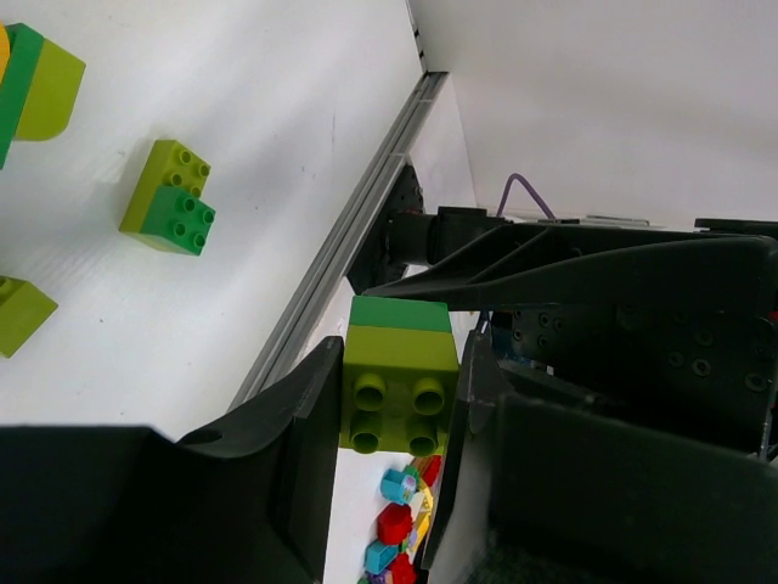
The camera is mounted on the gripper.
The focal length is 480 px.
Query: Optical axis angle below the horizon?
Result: 26°
